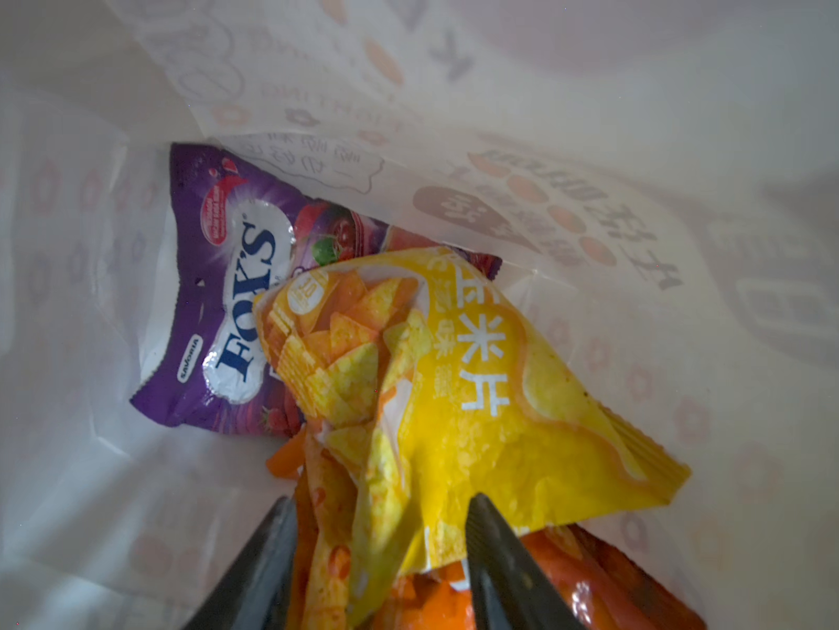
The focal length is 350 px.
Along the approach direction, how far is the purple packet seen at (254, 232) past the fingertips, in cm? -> About 9.3 cm, forward only.
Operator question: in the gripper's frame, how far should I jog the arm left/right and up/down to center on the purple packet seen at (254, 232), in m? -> It's 0.054 m left and 0.045 m up in the gripper's frame.
